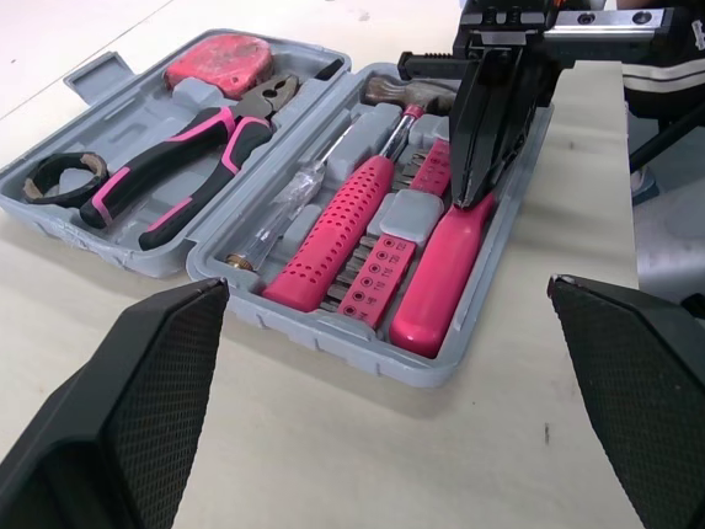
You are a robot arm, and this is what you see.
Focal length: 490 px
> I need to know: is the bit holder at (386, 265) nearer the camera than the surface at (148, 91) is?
Yes.
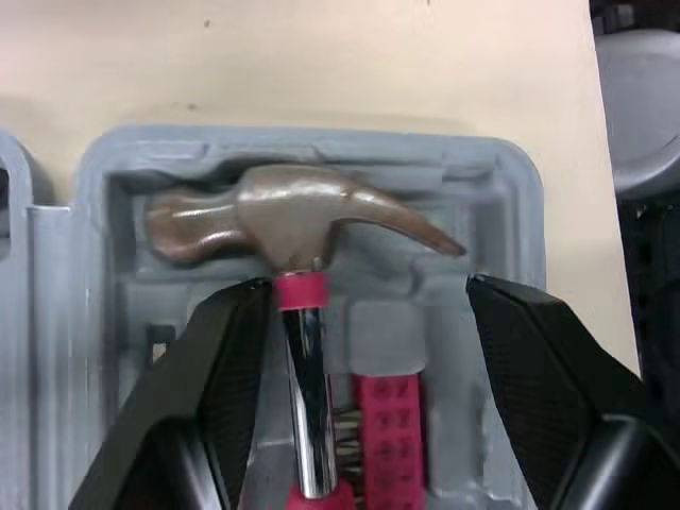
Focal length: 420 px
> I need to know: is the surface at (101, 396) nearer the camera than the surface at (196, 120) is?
Yes.
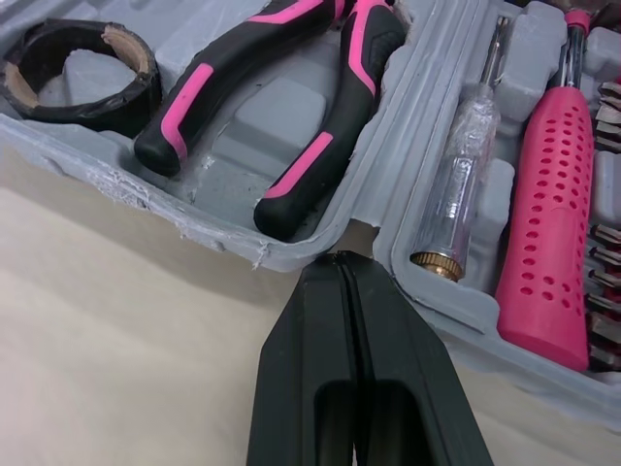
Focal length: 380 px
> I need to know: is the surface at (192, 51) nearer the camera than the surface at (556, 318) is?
No.
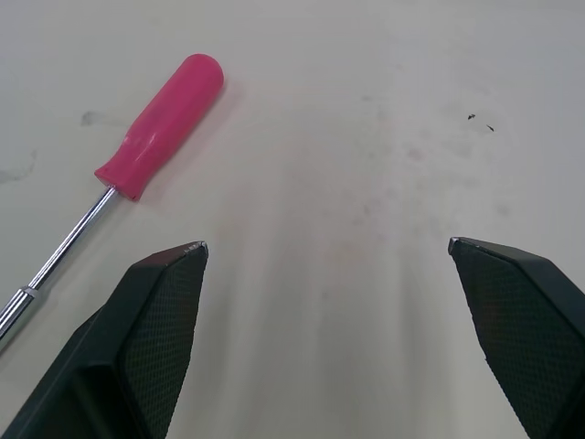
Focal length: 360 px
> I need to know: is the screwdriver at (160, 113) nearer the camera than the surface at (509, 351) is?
No.
